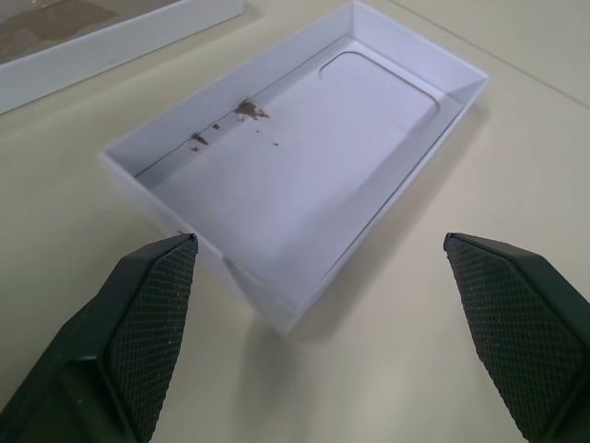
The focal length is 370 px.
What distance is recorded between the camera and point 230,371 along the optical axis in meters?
0.131

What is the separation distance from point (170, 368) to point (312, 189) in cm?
12.5

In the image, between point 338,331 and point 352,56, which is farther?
point 352,56

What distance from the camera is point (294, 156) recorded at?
0.649 feet

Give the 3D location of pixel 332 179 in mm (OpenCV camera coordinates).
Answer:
(22, -22, 194)

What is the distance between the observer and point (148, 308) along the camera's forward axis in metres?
0.069

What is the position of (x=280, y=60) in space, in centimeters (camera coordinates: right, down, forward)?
(-0.6, -9.8, 22.0)

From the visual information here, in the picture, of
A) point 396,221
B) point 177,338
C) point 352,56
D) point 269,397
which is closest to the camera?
point 177,338

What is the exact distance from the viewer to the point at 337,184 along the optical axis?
193 millimetres

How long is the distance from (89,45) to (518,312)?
22.3 cm

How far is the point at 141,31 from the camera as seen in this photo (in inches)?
8.23

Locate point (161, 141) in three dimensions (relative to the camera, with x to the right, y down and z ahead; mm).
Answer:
(-63, -39, 178)

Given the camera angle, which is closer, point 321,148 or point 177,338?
point 177,338

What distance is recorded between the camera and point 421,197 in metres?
0.197

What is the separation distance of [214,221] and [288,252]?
3.7 centimetres

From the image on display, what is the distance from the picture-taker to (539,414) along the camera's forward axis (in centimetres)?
6.4

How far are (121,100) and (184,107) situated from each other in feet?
0.147

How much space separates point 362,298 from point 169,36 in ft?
0.640

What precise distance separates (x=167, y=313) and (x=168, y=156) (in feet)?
0.400

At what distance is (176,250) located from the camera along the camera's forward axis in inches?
3.38

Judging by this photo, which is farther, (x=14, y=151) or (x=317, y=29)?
(x=317, y=29)

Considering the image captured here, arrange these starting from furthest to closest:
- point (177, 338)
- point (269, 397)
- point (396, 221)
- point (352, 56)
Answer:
point (352, 56), point (396, 221), point (269, 397), point (177, 338)

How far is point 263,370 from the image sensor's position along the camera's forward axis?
134mm
